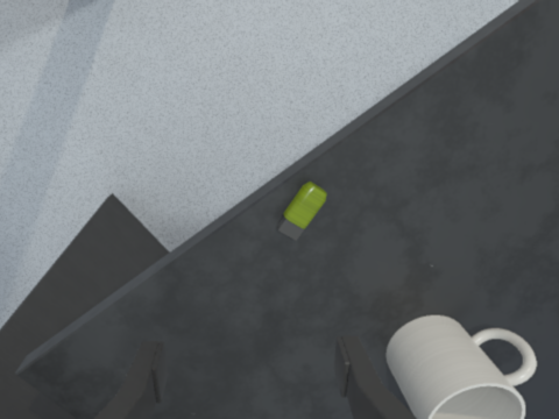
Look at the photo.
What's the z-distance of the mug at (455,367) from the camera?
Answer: around 0.366 m
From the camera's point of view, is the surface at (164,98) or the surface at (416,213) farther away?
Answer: the surface at (164,98)
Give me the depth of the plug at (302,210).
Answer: around 0.348 m
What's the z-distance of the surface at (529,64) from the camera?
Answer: around 0.343 m
